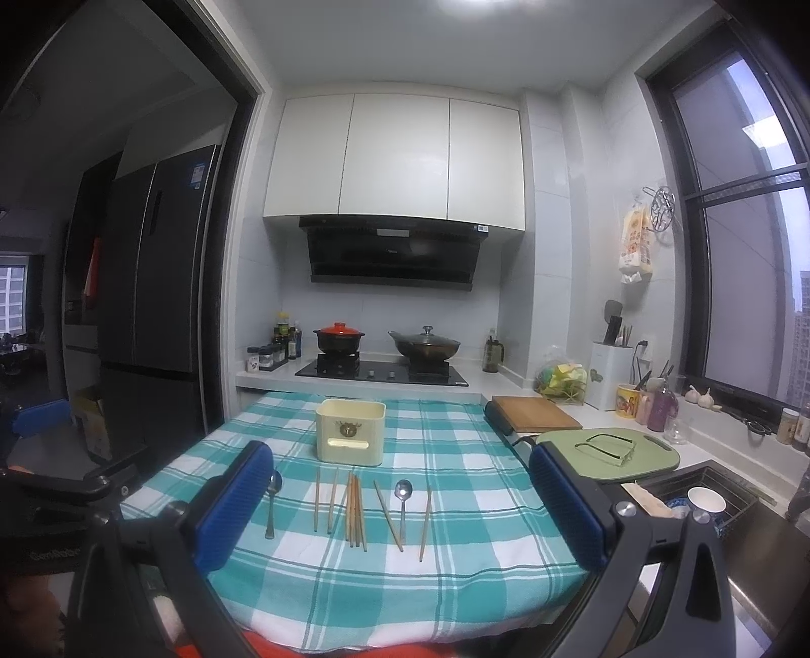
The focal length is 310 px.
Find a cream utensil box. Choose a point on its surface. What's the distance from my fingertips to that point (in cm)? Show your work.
Where the fingertips would meet: at (402, 435), depth ≈ 12.9 cm
Cream utensil box: at (350, 428), depth ≈ 68.3 cm
Ahead = object depth − fingertip depth = 68.3 − 12.9 = 55.4 cm
Right of the fingertips ≈ -11.3 cm
Down from the fingertips ≈ 14.1 cm
Total distance = √(ahead² + right² + down²) = √(55.4² + (-11.3)² + 14.1²) = 58.3 cm
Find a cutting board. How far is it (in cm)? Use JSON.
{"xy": [527, 414], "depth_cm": 87.8}
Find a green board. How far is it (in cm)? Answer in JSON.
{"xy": [608, 453], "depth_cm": 54.4}
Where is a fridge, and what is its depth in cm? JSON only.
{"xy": [150, 268], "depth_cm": 107.3}
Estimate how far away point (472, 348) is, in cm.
175.7
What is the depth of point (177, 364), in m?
1.125
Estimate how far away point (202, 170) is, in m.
1.013
